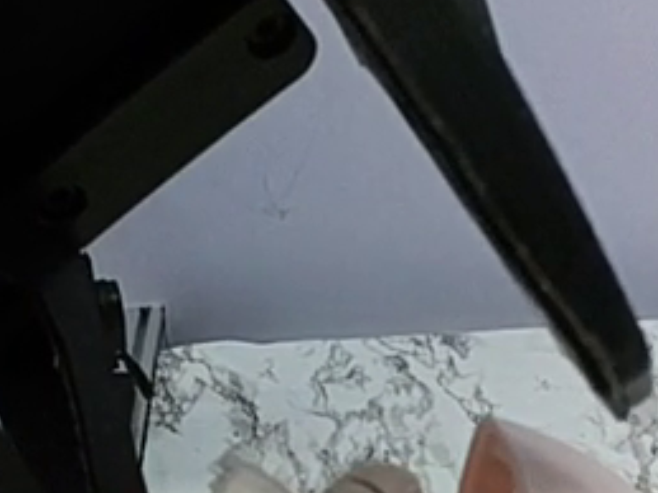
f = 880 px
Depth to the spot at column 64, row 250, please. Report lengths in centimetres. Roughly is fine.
13 centimeters

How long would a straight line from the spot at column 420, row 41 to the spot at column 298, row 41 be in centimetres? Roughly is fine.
6 centimeters

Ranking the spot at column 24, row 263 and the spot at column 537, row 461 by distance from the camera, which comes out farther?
the spot at column 24, row 263

